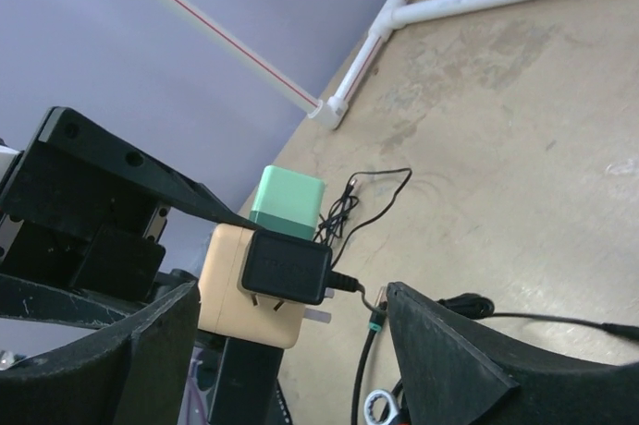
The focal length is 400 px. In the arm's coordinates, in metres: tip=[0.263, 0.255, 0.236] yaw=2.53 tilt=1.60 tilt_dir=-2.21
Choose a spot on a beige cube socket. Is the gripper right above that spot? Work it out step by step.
Beige cube socket: at (232, 318)
Spot straight below the gripper: (559, 418)
Gap right in the image ≈ -0.063 m
Gap up in the image ≈ 0.018 m
Image right, in the arm's axes = (cos(yaw), sin(yaw)) = (cos(2.53), sin(2.53)) = (-0.819, 0.574)
Image up, in the arm's axes = (-sin(yaw), cos(yaw)) = (-0.574, -0.819)
Move = gap right × image right + gap up × image up = -0.063 × (-0.819, 0.574) + 0.018 × (-0.574, -0.819) = (0.041, -0.051) m
New position = tip + move = (0.263, 0.255) + (0.041, -0.051) = (0.304, 0.204) m
Length of the move = √(0.041² + (-0.051)²) = 0.065 m
Lined up (within 0.02 m)? 0.065 ≥ 0.02, so no
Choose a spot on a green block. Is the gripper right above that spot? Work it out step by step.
Green block: at (289, 193)
Spot straight below the gripper: (559, 418)
Gap right in the image ≈ -0.036 m
Gap up in the image ≈ 0.100 m
Image right, in the arm's axes = (cos(yaw), sin(yaw)) = (cos(2.53), sin(2.53)) = (-0.819, 0.574)
Image up, in the arm's axes = (-sin(yaw), cos(yaw)) = (-0.574, -0.819)
Move = gap right × image right + gap up × image up = -0.036 × (-0.819, 0.574) + 0.100 × (-0.574, -0.819) = (-0.028, -0.103) m
New position = tip + move = (0.263, 0.255) + (-0.028, -0.103) = (0.235, 0.152) m
Length of the move = √((-0.028)² + (-0.103)²) = 0.107 m
Lined up (within 0.02 m)? 0.107 ≥ 0.02, so no
